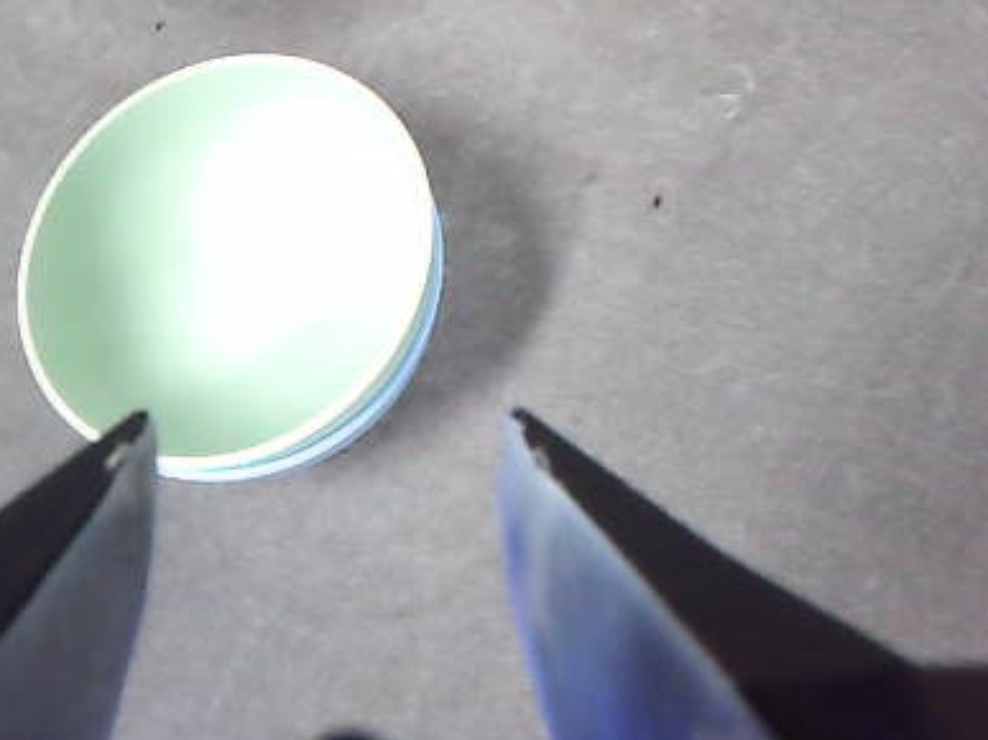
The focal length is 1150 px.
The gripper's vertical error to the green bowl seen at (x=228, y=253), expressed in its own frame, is 88mm down.
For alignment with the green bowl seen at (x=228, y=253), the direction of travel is left.
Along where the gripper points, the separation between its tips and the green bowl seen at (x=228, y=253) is 264mm.
